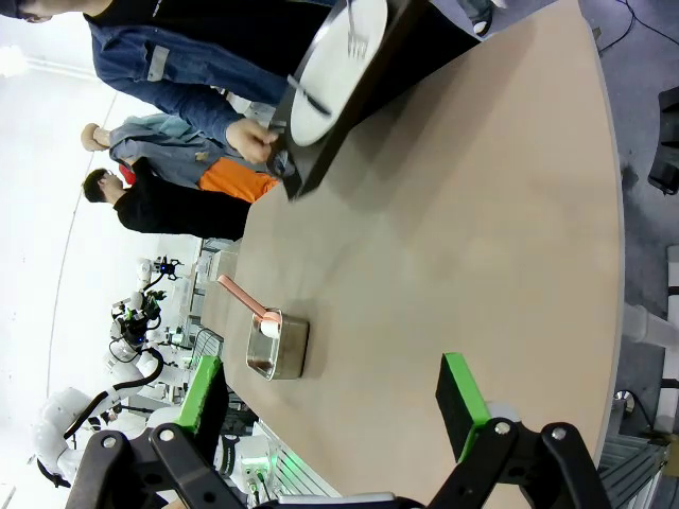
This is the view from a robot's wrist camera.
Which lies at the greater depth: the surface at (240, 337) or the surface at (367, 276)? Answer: The surface at (240, 337), by depth.
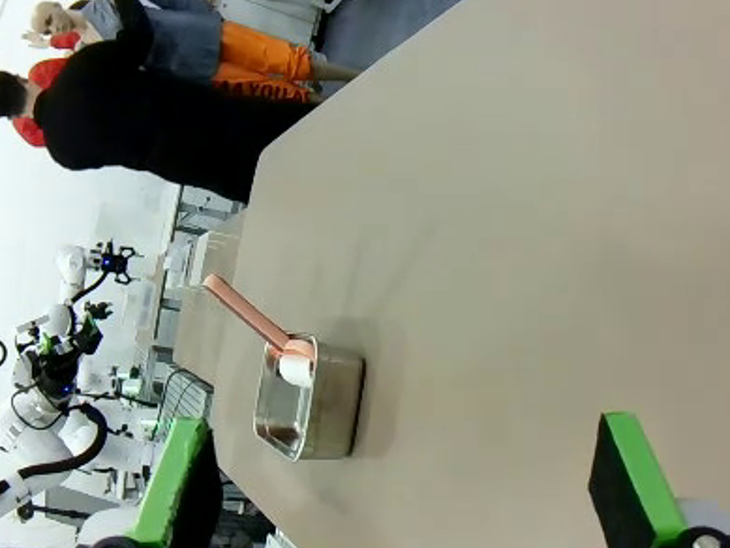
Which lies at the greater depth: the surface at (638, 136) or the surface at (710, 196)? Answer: The surface at (638, 136), by depth.
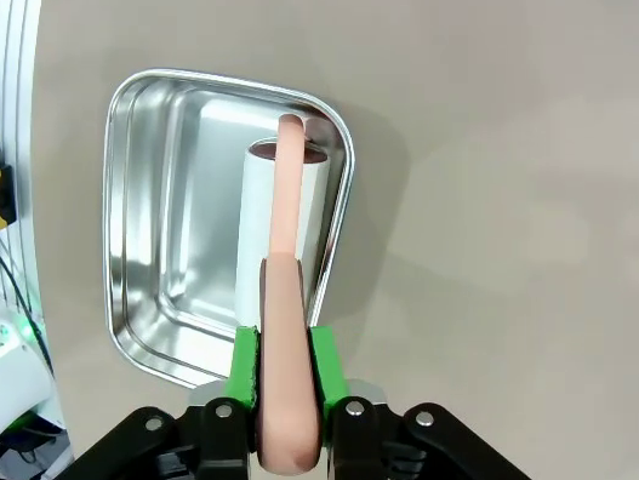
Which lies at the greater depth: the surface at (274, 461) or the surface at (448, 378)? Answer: The surface at (448, 378), by depth.
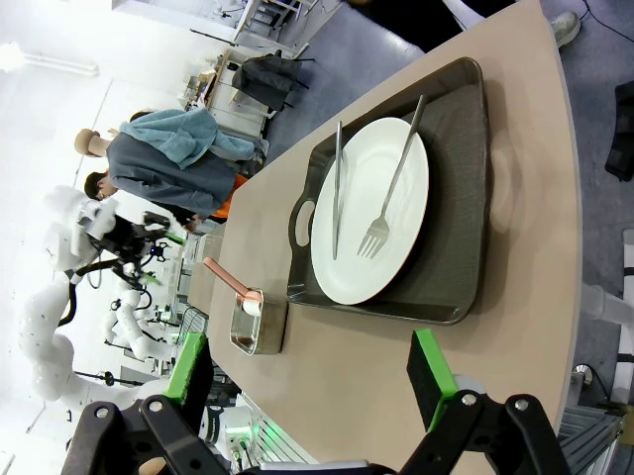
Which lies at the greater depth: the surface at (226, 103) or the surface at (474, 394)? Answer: The surface at (226, 103), by depth.
